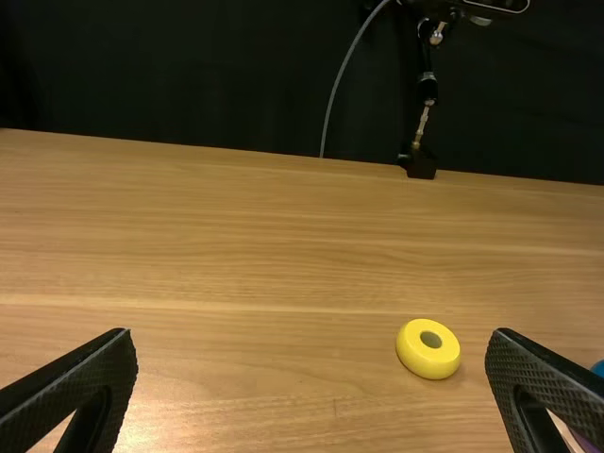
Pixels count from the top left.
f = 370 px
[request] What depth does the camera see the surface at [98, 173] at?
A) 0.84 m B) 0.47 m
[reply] B)
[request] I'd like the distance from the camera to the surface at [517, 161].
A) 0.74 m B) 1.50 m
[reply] A)
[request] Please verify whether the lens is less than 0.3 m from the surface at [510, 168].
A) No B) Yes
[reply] A)
